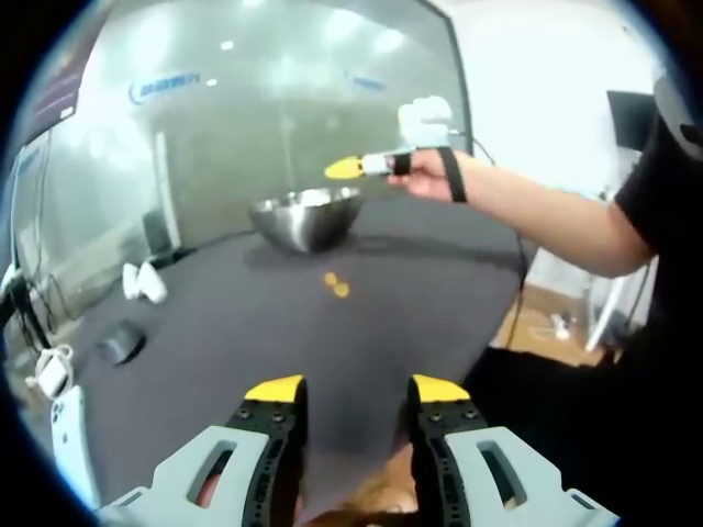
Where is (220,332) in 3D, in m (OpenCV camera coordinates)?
(-0.143, 0.067, 0.205)

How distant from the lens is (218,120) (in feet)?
1.693

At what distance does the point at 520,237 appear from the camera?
15.11 inches

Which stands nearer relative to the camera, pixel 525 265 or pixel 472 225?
pixel 525 265

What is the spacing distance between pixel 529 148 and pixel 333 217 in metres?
1.523

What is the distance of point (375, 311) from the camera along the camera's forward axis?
22.4cm

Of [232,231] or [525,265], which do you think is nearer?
[525,265]

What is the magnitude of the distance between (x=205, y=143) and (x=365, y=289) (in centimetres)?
67.5

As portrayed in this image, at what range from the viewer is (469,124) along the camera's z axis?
1292 mm

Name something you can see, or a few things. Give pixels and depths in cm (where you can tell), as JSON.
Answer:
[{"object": "stainless steel bowl", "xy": [308, 216], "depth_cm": 30.8}, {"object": "dark table", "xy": [220, 329], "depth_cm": 20.9}, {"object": "black mouse", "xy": [122, 344]}, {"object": "white controller", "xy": [143, 282]}]

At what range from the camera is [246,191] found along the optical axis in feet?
2.196

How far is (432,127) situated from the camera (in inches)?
10.25

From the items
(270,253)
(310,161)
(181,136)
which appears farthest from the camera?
(310,161)

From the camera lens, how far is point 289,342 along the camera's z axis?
0.192 metres

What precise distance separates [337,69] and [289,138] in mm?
389

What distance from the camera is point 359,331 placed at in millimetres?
199

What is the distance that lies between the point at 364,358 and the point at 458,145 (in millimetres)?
1547

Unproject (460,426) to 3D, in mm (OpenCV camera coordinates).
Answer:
(36, 55, 61)
